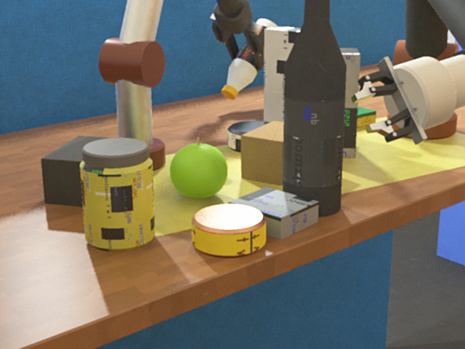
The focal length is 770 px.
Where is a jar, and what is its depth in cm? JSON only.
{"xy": [118, 194], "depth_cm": 85.0}
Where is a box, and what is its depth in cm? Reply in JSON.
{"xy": [281, 211], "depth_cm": 91.8}
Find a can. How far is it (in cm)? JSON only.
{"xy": [228, 230], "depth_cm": 84.8}
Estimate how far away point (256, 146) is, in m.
1.095
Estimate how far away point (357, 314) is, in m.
2.220
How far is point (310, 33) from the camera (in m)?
0.923
